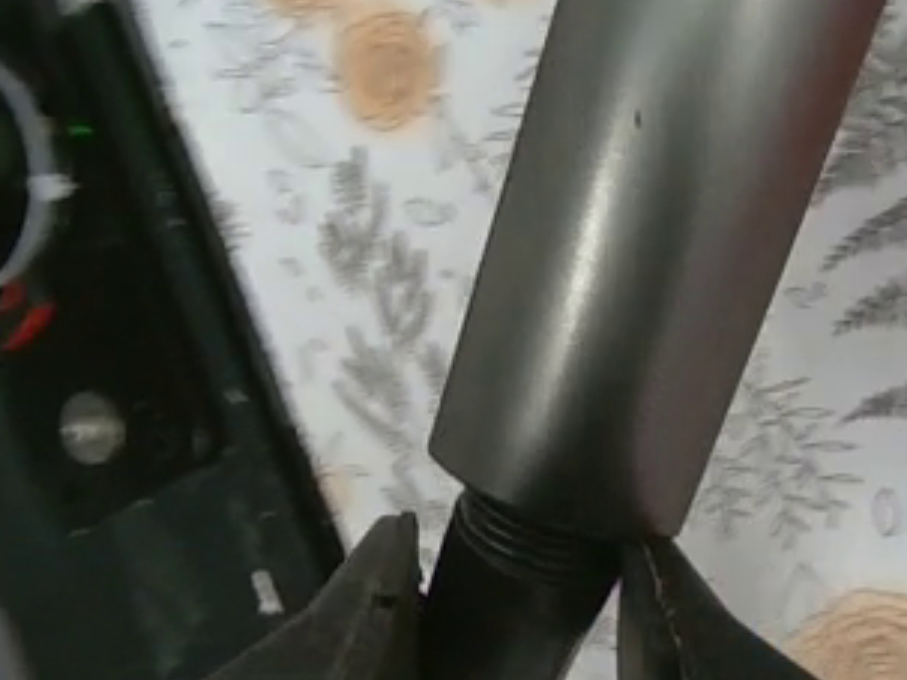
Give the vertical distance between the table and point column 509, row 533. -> About 12.7 cm
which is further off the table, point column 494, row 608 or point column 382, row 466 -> Point column 494, row 608
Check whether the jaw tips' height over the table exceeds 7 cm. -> Yes
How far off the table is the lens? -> About 23.5 cm
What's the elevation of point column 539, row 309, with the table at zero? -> About 12.9 cm
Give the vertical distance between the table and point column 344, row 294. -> About 0.0 cm
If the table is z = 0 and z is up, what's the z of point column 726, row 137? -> About 12.6 cm
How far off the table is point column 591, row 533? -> About 12.4 cm
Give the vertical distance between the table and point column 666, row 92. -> About 12.9 cm
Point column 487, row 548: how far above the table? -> About 12.8 cm
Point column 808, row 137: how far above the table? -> About 11.8 cm
